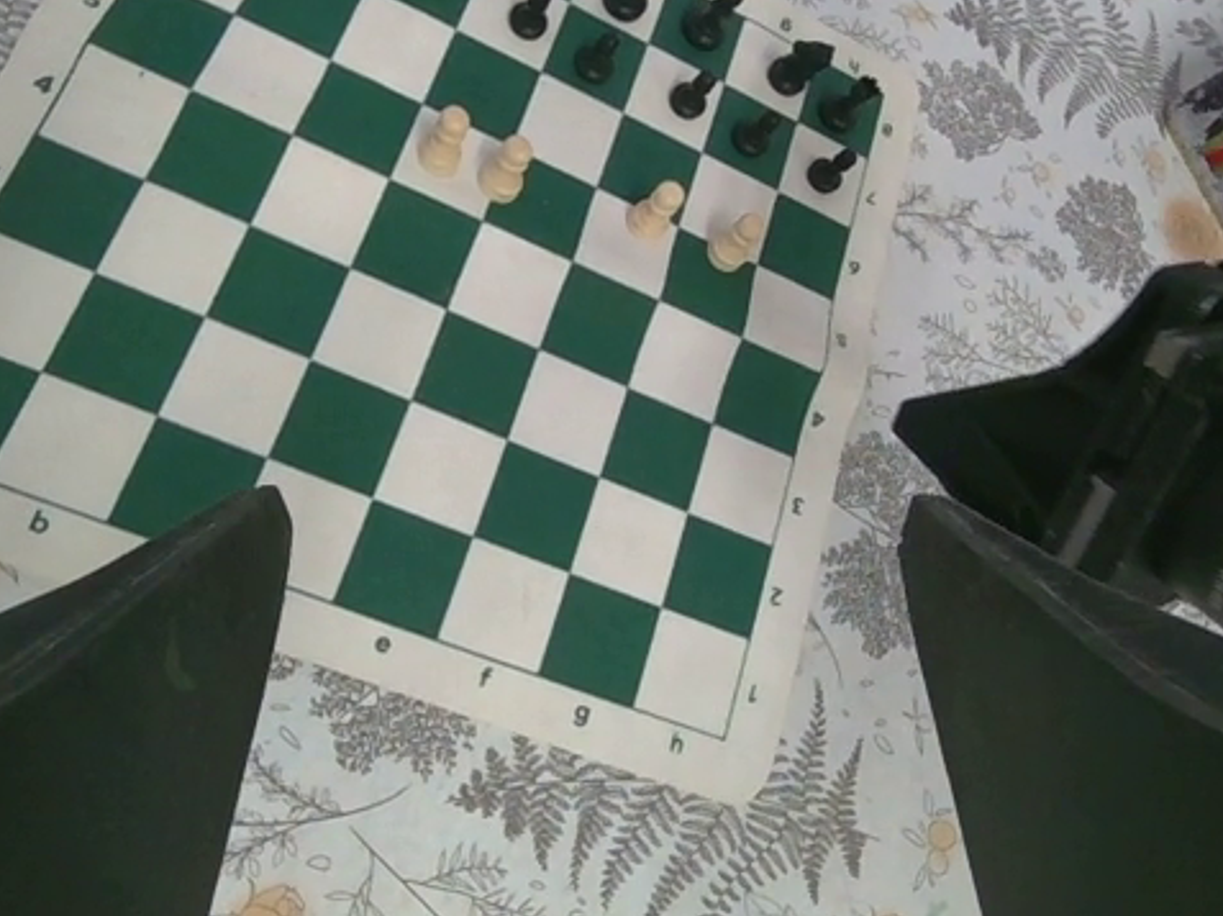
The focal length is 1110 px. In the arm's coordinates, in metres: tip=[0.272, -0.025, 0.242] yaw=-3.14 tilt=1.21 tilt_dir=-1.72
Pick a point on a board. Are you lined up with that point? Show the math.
Board: at (198, 309)
Spot straight below the gripper: (344, 640)
Gap right in the image ≈ -0.057 m
Gap up in the image ≈ 0.106 m
Image right, in the arm's axes = (cos(yaw), sin(yaw)) = (cos(-3.14), sin(-3.14)) = (-1.000, -0.002)
Image up, in the arm's axes = (-sin(yaw), cos(yaw)) = (0.002, -1.000)
Move = gap right · image right + gap up · image up = -0.057 · (-1.000, -0.002) + 0.106 · (0.002, -1.000) = (0.057, -0.106) m
New position = tip + move = (0.272, -0.025) + (0.057, -0.106) = (0.329, -0.131) m
Length of the move = √(0.057² + (-0.106)²) = 0.120 m
Lined up (within 0.02 m)? 0.120 ≥ 0.02, so no
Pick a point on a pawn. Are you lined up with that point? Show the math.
Pawn: at (508, 168)
Spot straight below the gripper: (344, 640)
Gap right in the image ≈ 0.042 m
Gap up in the image ≈ 0.168 m
Image right, in the arm's axes = (cos(yaw), sin(yaw)) = (cos(-3.14), sin(-3.14)) = (-1.000, -0.002)
Image up, in the arm's axes = (-sin(yaw), cos(yaw)) = (0.002, -1.000)
Move = gap right · image right + gap up · image up = 0.042 · (-1.000, -0.002) + 0.168 · (0.002, -1.000) = (-0.042, -0.168) m
New position = tip + move = (0.272, -0.025) + (-0.042, -0.168) = (0.230, -0.193) m
Length of the move = √((-0.042)² + (-0.168)²) = 0.173 m
Lined up (within 0.02 m)? 0.173 ≥ 0.02, so no
